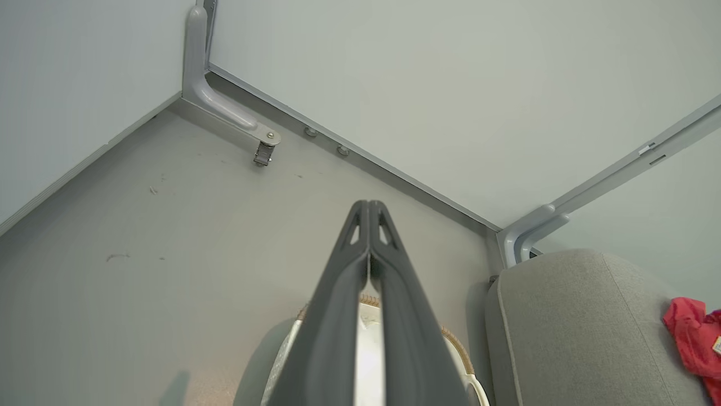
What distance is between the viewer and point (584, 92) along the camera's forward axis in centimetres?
56.1

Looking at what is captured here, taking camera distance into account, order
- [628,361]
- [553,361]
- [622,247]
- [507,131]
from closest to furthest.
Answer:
[628,361], [553,361], [507,131], [622,247]

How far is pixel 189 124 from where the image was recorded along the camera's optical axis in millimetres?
625

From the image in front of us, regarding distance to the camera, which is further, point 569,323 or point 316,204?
point 316,204

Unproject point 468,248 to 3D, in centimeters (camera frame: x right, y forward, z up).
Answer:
(34.7, 87.8, -10.9)

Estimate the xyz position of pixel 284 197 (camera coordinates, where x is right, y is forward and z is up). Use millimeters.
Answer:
(-179, 642, 39)

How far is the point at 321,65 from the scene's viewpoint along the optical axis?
2.014ft

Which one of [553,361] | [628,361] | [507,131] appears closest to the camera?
[628,361]

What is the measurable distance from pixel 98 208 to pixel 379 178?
65.5 cm

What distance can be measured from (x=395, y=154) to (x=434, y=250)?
0.967 feet

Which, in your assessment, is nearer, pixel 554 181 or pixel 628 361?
pixel 628 361

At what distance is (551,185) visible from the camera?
735mm

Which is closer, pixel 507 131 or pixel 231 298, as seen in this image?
pixel 231 298

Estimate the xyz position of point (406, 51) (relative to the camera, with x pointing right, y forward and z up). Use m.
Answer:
(0.096, 0.566, 0.340)

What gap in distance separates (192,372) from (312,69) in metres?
0.625

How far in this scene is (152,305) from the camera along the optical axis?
0.408m

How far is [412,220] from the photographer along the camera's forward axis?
818mm

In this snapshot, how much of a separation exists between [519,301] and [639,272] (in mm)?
228

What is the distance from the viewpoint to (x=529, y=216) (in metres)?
0.815

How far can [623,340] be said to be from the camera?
41.2 cm

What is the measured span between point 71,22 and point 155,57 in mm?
177

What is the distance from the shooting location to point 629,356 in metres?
0.396

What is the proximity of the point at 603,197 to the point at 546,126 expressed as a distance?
304 mm
